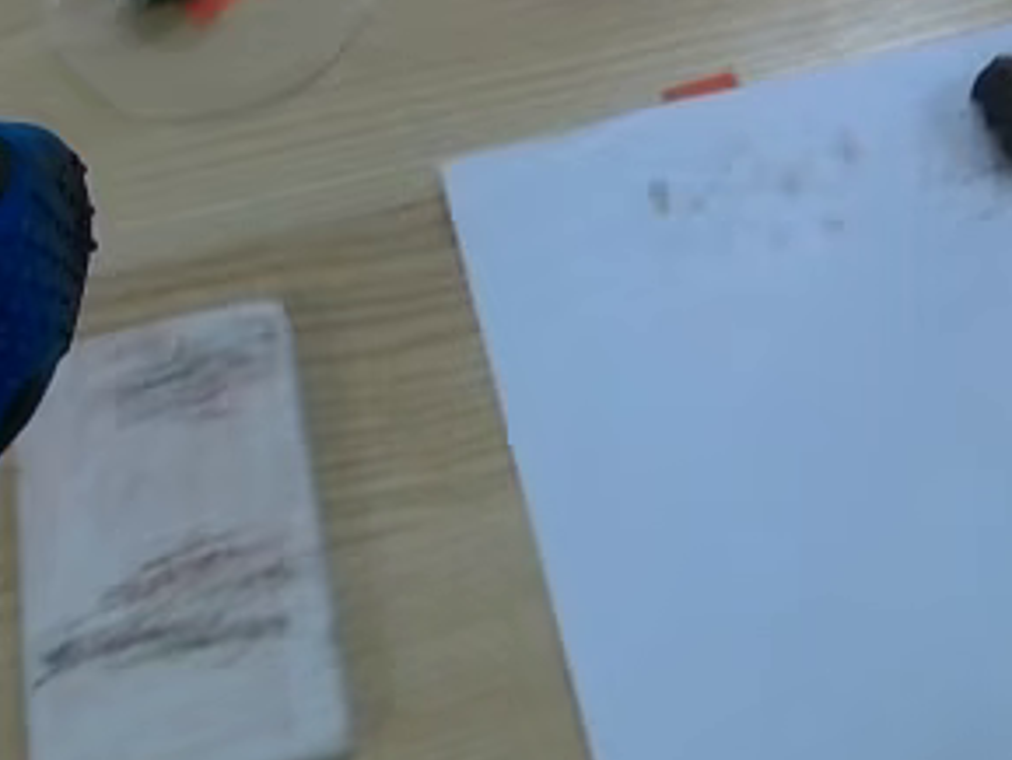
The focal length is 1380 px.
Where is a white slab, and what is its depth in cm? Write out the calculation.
Location: (176, 551)
Opposite edges: (18, 586), (322, 537)
Size in pixels = √((322 - 18)² + (586 - 537)²) = 308 px
Physical size ≈ 6.2 cm
Distance = focal length × physical size / size in pixels = 1380 × 6.2 / 308 = 27.8 cm
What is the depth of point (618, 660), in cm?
28.1
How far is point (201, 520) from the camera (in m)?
0.28
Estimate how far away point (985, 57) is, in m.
0.35
